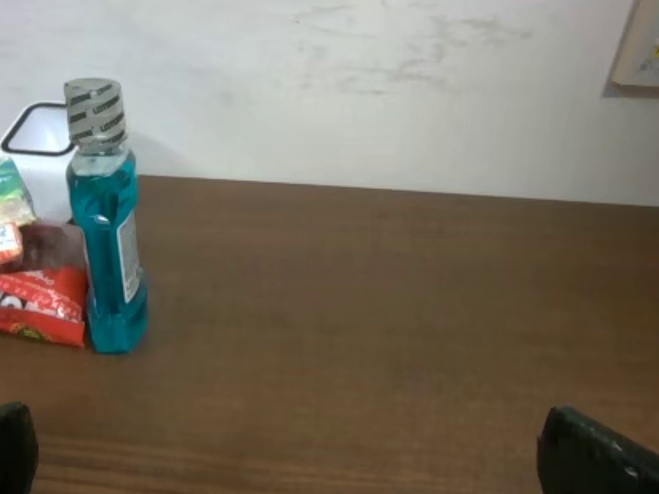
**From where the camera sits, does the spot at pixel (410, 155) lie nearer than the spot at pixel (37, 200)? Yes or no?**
No.

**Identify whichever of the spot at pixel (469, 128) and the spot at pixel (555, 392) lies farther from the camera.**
The spot at pixel (469, 128).

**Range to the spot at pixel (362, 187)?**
64.3 cm.

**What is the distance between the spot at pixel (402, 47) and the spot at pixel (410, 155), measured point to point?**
12.6 cm.

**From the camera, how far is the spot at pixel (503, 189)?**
65.6 cm.

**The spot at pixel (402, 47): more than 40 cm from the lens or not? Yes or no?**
Yes.

